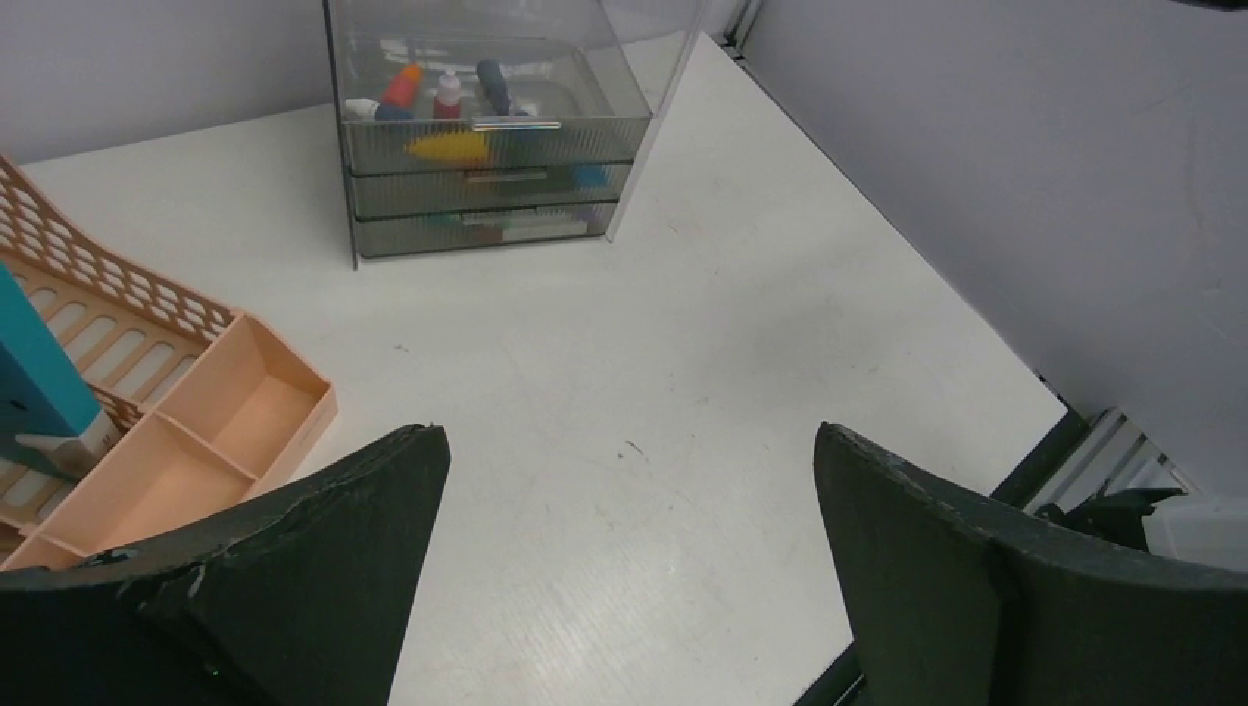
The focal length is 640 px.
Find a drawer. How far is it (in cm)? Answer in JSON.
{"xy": [443, 231], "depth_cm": 57.1}
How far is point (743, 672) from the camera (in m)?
0.486
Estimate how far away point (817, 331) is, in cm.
68.8
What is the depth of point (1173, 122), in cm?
62.7
